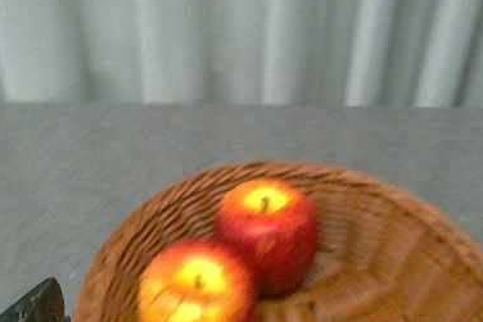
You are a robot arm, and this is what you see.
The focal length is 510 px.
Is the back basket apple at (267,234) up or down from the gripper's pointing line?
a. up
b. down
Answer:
b
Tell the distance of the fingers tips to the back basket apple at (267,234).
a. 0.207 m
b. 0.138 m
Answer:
a
